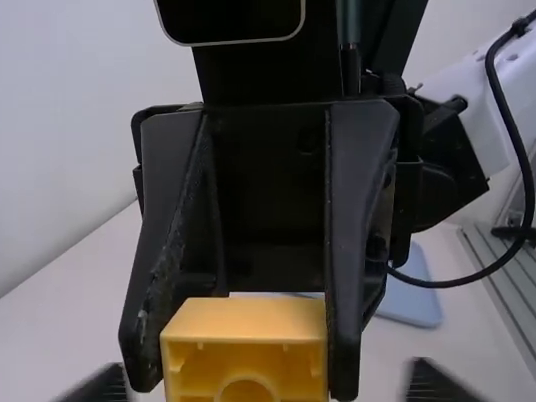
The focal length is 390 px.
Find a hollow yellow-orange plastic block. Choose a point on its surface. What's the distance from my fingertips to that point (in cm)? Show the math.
Where the fingertips would meet: pixel (268, 381), depth ≈ 9.5 cm
Hollow yellow-orange plastic block: pixel (238, 321), depth ≈ 7.8 cm
Forward = object depth - fingertip depth = 7.8 - 9.5 = -1.7 cm
Right of the fingertips ≈ -0.6 cm
Down from the fingertips ≈ -1.8 cm
Distance = √(forward² + right² + down²) = √((-1.7)² + (-0.6)² + (-1.8)²) = 2.5 cm
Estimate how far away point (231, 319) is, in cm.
7.8
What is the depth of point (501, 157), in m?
0.222
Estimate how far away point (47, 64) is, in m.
0.487
